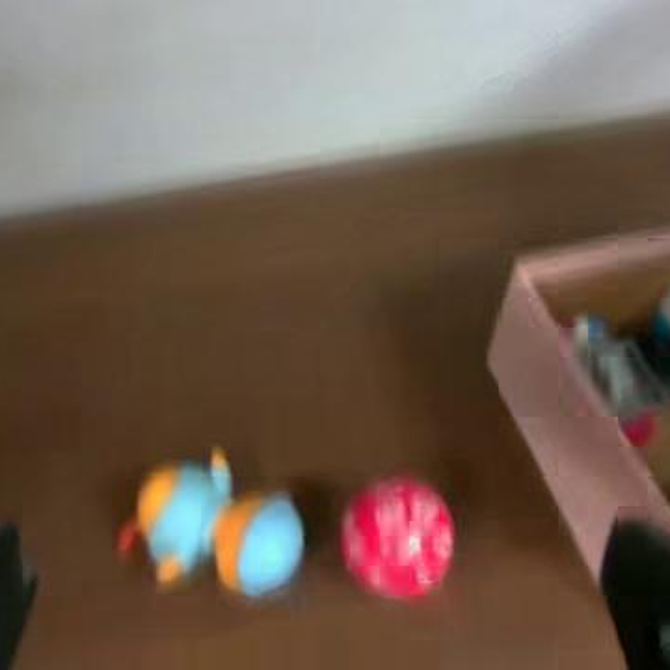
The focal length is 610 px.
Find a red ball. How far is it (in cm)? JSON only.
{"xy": [397, 527], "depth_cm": 33.0}
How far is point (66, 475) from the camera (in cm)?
42.1
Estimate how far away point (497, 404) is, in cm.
44.3
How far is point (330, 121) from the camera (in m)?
0.59
